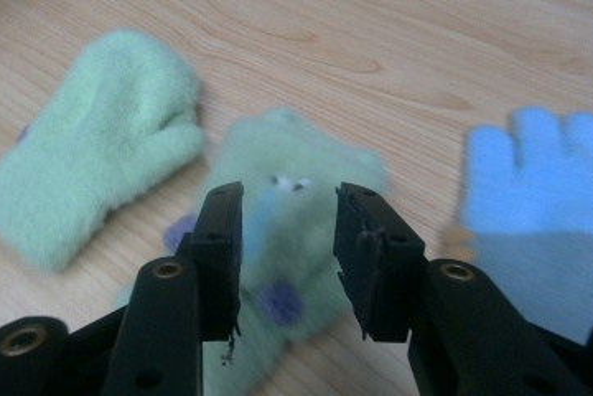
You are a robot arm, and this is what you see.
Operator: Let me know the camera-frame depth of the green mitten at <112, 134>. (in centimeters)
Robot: roughly 15.3 centimeters
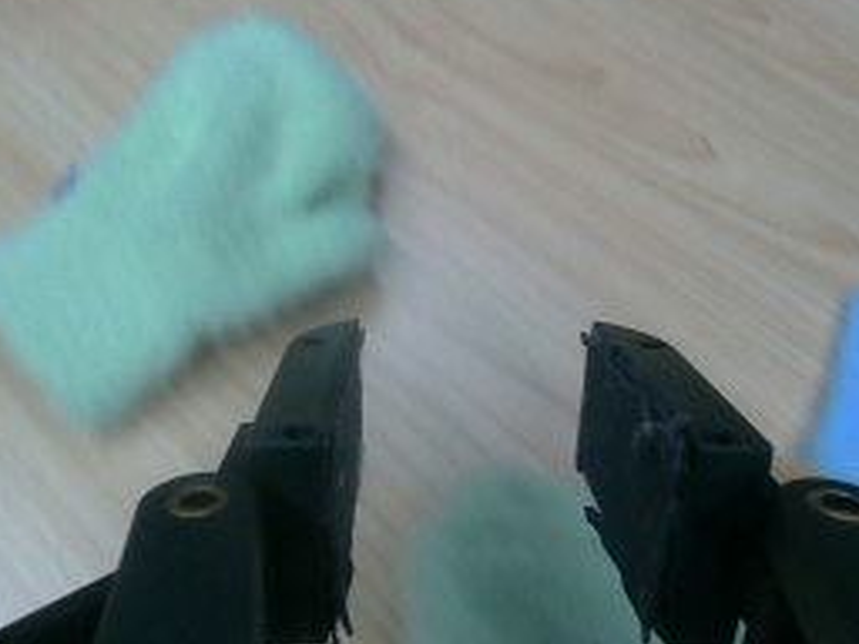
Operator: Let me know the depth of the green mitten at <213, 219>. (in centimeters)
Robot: roughly 17.7 centimeters
